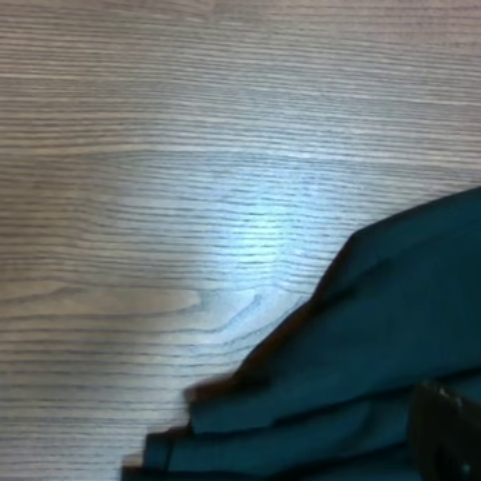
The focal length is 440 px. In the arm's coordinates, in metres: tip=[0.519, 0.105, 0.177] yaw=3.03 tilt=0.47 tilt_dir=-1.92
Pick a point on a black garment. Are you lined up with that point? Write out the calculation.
Black garment: pixel (472, 295)
Spot straight below the gripper: (169, 294)
Error right in the image ≈ 0.208 m
Error up in the image ≈ -0.002 m
Image right, in the arm's axes = (cos(yaw), sin(yaw)) = (cos(3.03), sin(3.03)) = (-0.994, 0.111)
Image up, in the arm's axes = (-sin(yaw), cos(yaw)) = (-0.111, -0.994)
Move = error right * image right + error up * image up = 0.208 * (-0.994, 0.111) + (-0.002) * (-0.111, -0.994) = (-0.207, 0.025) m
Goal = tip + move = (0.519, 0.105) + (-0.207, 0.025) = (0.312, 0.130) m
Length of the move = sqrt((-0.207)^2 + 0.025^2) = 0.209 m
Lined up (within 0.02 m)? 0.209 >= 0.02, so no
